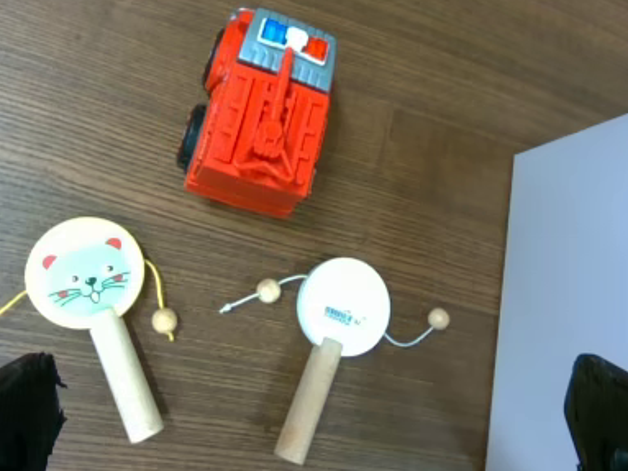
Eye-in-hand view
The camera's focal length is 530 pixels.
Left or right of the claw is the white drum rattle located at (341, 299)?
right

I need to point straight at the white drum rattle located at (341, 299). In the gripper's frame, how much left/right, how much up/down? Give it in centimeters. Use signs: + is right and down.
(1.4, 9.6)

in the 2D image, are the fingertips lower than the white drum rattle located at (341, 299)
yes

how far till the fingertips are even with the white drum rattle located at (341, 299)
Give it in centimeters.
15.0

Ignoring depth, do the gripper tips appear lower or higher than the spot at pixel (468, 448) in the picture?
higher

